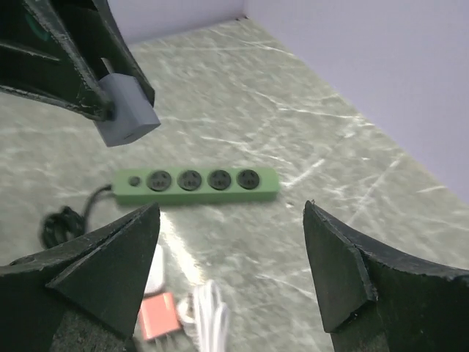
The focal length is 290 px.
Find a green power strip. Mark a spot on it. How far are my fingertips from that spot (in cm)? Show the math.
Where the fingertips would meet: pixel (229, 210), depth ~ 14.9 cm
Green power strip: pixel (171, 186), depth ~ 42.5 cm
Forward = object depth - fingertip depth = 42.5 - 14.9 = 27.6 cm
Right of the fingertips ~ -9.5 cm
Down from the fingertips ~ 0.0 cm
Total distance = sqrt(forward**2 + right**2 + down**2) = sqrt(27.6**2 + (-9.5)**2 + 0.0**2) = 29.2 cm
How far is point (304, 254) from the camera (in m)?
0.423
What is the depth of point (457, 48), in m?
0.442
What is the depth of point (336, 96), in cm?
64.2
